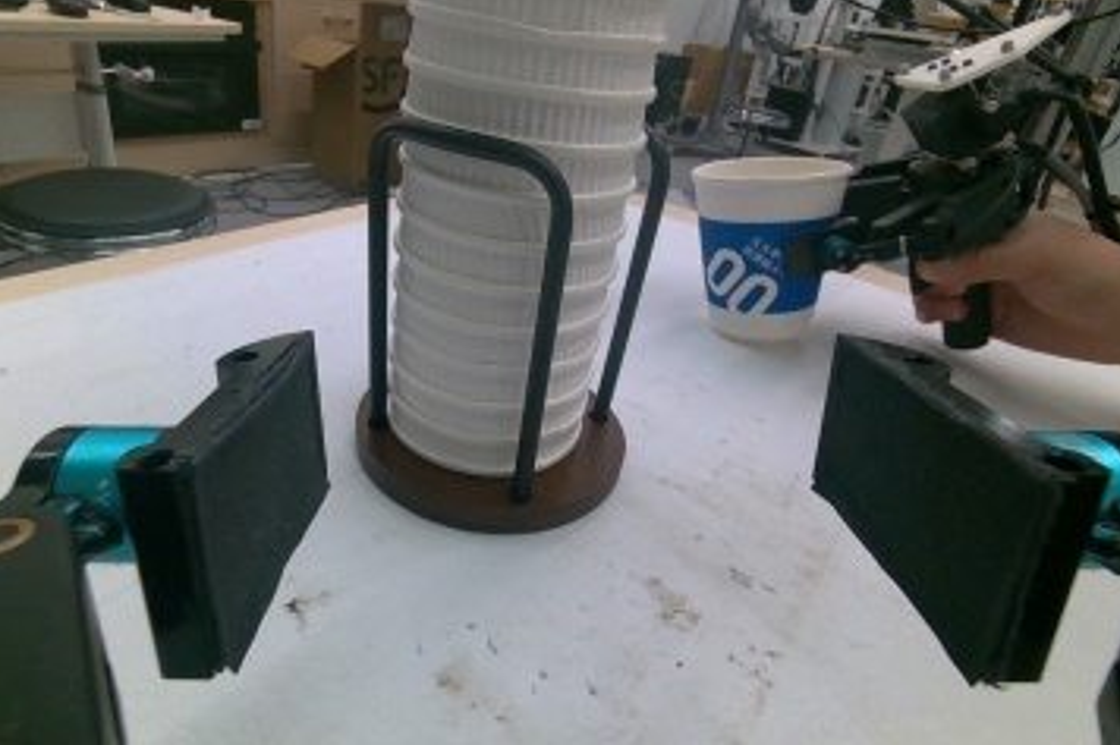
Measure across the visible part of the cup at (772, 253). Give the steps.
True span ≈ 10.4 cm
Edges: (772, 158), (772, 337)
Span in the image = 337 − 158 = 179 px
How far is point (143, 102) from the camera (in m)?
2.316
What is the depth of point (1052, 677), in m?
0.213
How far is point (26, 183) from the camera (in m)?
1.070
